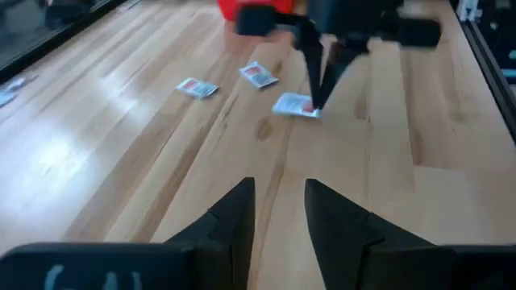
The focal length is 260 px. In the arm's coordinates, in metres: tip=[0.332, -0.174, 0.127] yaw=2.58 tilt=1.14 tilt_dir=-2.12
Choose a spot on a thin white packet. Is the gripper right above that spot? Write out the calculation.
Thin white packet: at (199, 89)
Spot straight below the gripper: (279, 289)
Error right in the picture ≈ -0.104 m
Error up in the picture ≈ 0.267 m
Picture right, in the arm's axes = (cos(yaw), sin(yaw)) = (cos(2.58), sin(2.58)) = (-0.846, 0.533)
Picture up, in the arm's axes = (-sin(yaw), cos(yaw)) = (-0.533, -0.846)
Move = error right × picture right + error up × picture up = -0.104 × (-0.846, 0.533) + 0.267 × (-0.533, -0.846) = (-0.054, -0.281) m
New position = tip + move = (0.332, -0.174) + (-0.054, -0.281) = (0.278, -0.455) m
Distance to move = √((-0.054)² + (-0.281)²) = 0.286 m
Lined up (within 0.02 m)? 0.286 ≥ 0.02, so no
